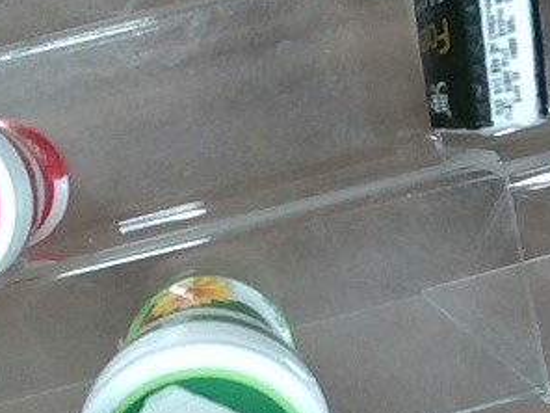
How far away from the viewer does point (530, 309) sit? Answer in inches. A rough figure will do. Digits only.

9

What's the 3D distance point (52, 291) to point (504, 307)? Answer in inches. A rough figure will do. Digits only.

6

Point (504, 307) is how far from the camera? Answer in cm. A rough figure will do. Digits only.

23

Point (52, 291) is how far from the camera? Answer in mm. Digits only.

217

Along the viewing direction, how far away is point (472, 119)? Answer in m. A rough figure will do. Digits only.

0.23

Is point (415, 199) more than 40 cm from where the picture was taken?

No.

